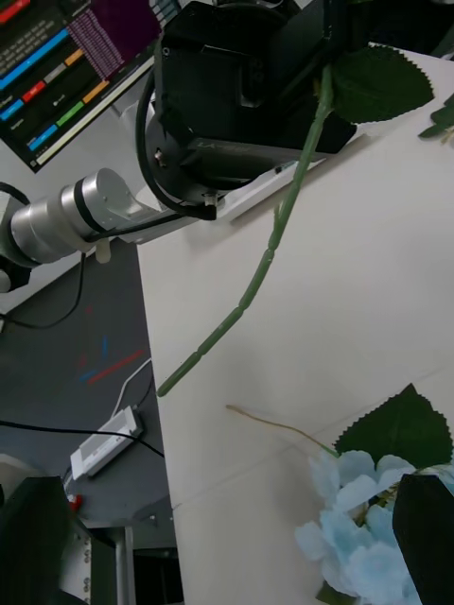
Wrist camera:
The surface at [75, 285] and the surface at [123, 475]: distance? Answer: distance from the surface at [75, 285] to the surface at [123, 475] is roughly 5.2 feet
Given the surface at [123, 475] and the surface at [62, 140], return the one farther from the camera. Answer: Of the surface at [123, 475] and the surface at [62, 140], the camera is farther from the surface at [62, 140].
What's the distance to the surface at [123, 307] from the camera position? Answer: The depth at the surface at [123, 307] is 7.1 feet.
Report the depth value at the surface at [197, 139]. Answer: Measured from the camera, the surface at [197, 139] is 0.6 feet away.
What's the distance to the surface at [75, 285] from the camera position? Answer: The surface at [75, 285] sits 8.7 feet from the camera.
